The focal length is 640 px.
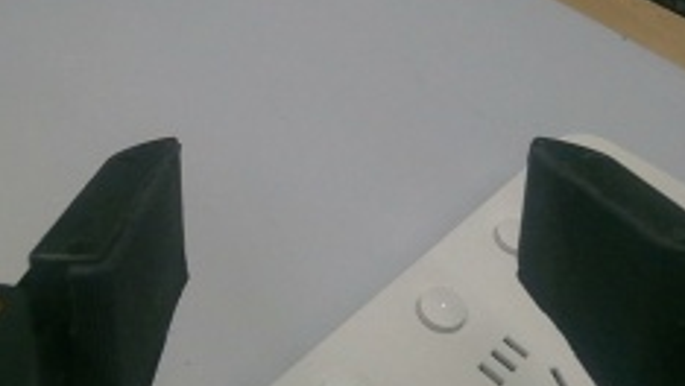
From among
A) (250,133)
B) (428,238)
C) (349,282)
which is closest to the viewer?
(349,282)

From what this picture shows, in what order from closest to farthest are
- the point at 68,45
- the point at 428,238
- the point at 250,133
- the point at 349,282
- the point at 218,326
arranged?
the point at 218,326 < the point at 349,282 < the point at 428,238 < the point at 250,133 < the point at 68,45

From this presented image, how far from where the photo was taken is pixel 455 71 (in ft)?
1.115

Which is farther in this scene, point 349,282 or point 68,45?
point 68,45

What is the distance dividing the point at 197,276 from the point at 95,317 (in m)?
0.168

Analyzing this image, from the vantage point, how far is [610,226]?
8.3cm

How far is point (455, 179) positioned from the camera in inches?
11.16

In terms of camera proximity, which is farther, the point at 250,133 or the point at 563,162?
the point at 250,133

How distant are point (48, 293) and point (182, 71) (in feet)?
0.854

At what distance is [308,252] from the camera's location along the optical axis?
24.5cm

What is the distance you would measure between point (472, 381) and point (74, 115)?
8.02 inches

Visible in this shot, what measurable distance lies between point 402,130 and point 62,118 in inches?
6.14

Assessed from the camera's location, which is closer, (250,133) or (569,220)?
(569,220)

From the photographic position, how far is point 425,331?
7.52 inches

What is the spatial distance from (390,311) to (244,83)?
0.523ft

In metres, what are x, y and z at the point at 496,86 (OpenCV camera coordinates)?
(0.079, -0.056, 0.336)

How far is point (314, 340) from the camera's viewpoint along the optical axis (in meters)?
0.219

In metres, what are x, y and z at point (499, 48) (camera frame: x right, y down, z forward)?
(0.087, -0.082, 0.362)

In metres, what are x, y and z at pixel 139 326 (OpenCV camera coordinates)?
(-0.024, 0.016, 0.075)

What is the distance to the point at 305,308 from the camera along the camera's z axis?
0.228 m

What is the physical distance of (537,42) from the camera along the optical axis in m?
0.372

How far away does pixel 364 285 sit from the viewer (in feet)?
0.783

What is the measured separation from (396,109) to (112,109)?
135 mm
